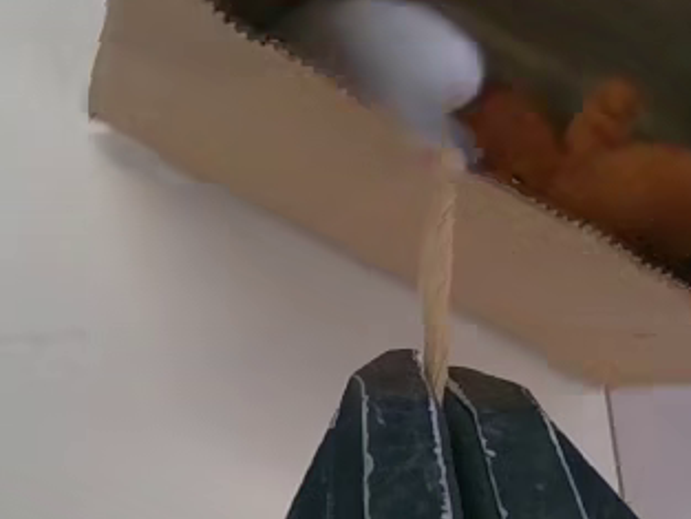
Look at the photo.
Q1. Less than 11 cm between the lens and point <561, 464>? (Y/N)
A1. Y

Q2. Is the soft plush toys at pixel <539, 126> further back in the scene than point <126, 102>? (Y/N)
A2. Y

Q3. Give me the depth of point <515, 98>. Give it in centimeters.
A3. 32.1 cm

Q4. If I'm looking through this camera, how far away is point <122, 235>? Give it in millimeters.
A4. 262 mm

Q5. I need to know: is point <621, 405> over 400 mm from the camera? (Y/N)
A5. N

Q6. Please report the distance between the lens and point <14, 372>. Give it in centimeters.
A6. 23.8 cm

